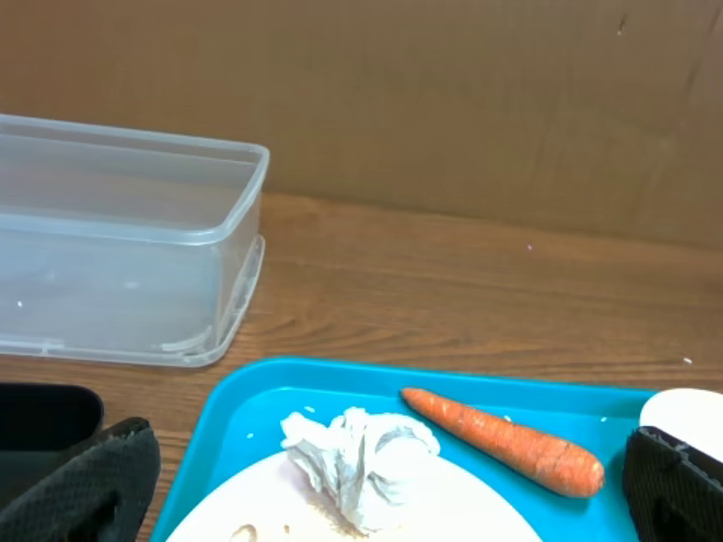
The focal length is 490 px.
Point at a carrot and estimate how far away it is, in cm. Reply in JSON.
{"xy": [544, 456], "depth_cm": 27.6}
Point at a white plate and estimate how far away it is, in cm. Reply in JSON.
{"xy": [265, 499], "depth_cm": 24.7}
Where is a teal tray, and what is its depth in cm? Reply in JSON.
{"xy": [279, 386], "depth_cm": 32.2}
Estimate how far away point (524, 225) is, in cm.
63.4
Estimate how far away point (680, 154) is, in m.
0.587
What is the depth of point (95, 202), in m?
0.433
